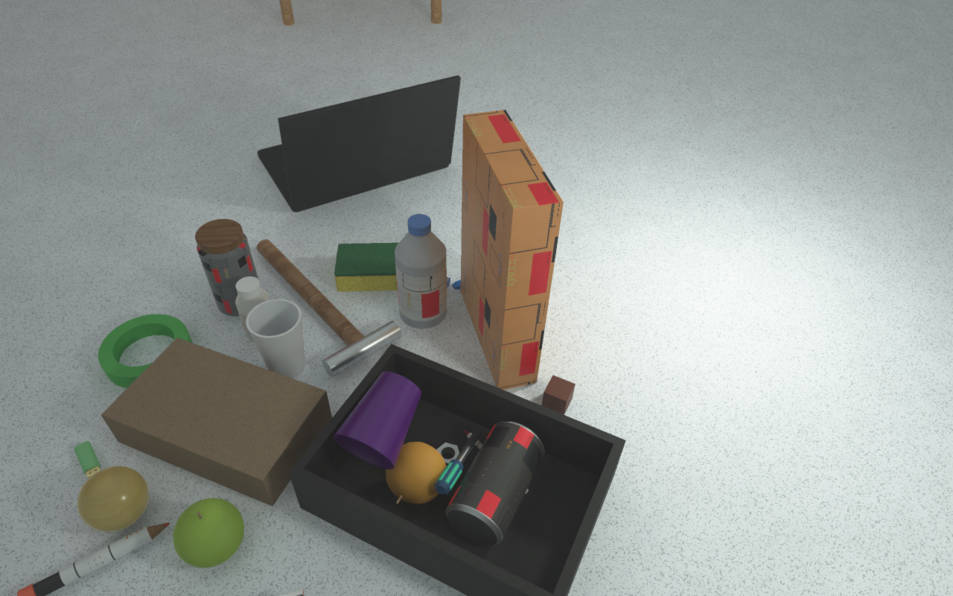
the box near (220, 419)-the bottle near (421, 275) closer to camera = The box.
larger camera distance the spot at pixel (240, 465) or the spot at pixel (427, 156) = The spot at pixel (427, 156).
the screwdriver near (455, 467) distance from viewpoint = 69.7 centimetres.
the spot at pixel (657, 164) vs the spot at pixel (746, 446) nearer camera = The spot at pixel (746, 446).
